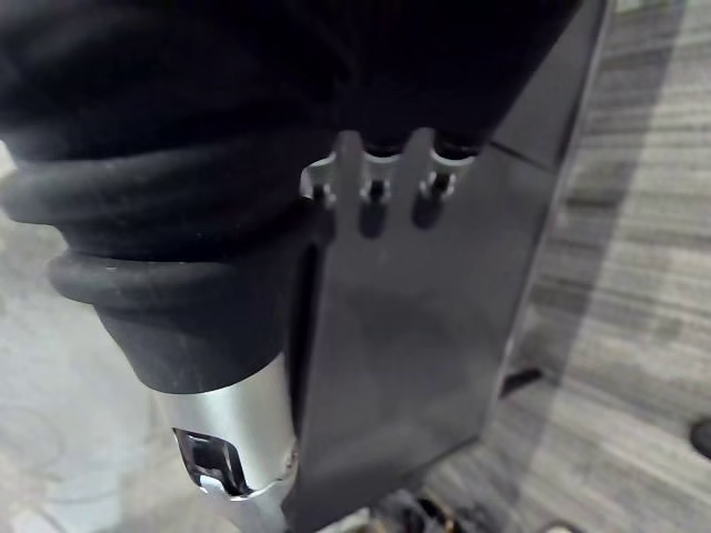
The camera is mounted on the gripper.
> What's the 3D distance point x=257, y=496 to point x=617, y=394?
639 mm
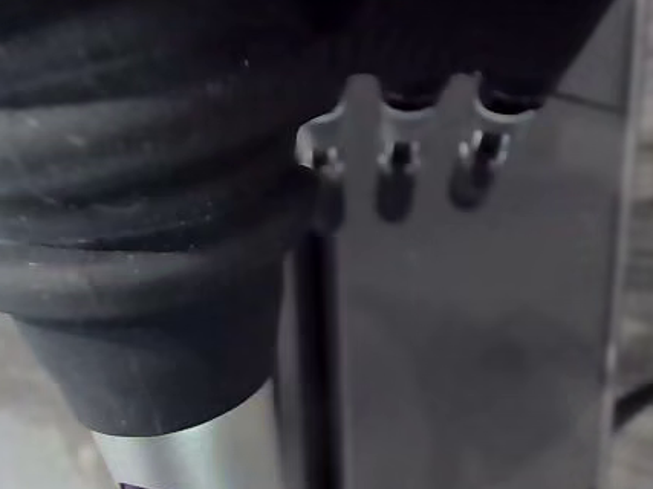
> What's the 3D distance point x=305, y=373 to point x=592, y=12?
231 mm
